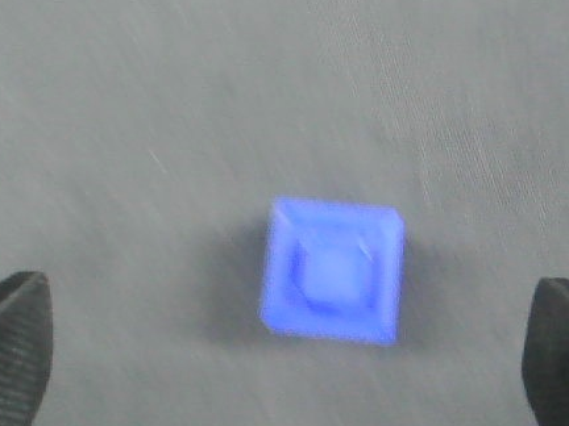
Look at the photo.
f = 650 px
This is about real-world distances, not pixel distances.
[request] How far off is point 73,391 from point 439,32?
[reply] approximately 239 mm
[request] Compute the depth of point 354,267 in camera coordinates.
[reply] approximately 220 mm
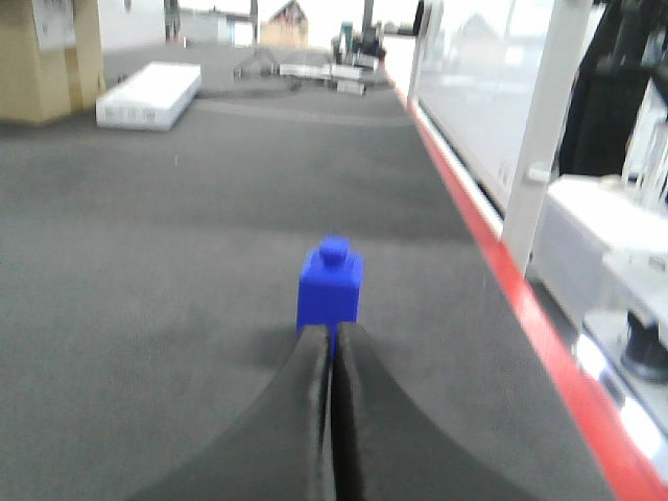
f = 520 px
[request] How far off is point 662,229 from point 490,176?
[reply] approximately 1126 mm
[request] Compute the depth of point 583,397 in camera coordinates.
[reply] approximately 390 mm
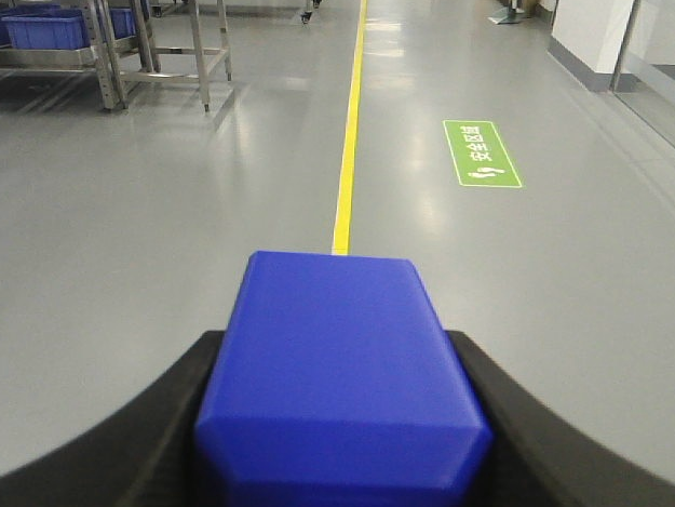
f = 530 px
[request] How far off is point 107,29 from point 116,312?
[reply] approximately 1817 mm
[request] Compute the depth of point 116,312 in camera coordinates.
[reply] approximately 1574 mm
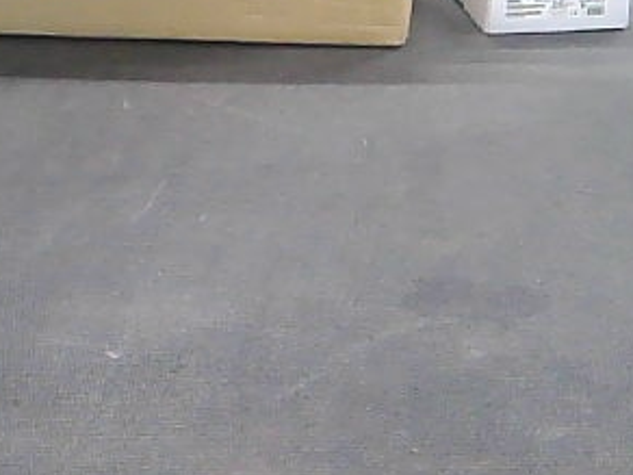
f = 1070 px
[request] How far off is point 371,452 from point 599,29?
[reply] approximately 715 mm
[request] Compute the depth of point 191,189 in camera coordinates.
[reply] approximately 665 mm
